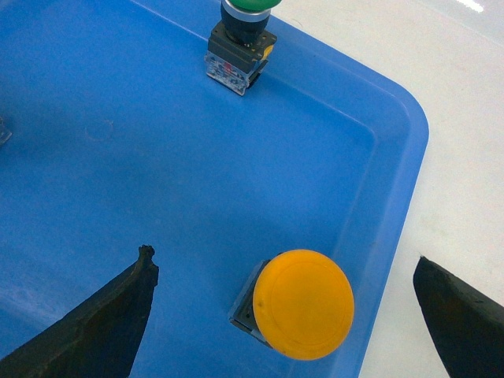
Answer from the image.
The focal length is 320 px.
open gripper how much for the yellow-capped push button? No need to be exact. 4 cm
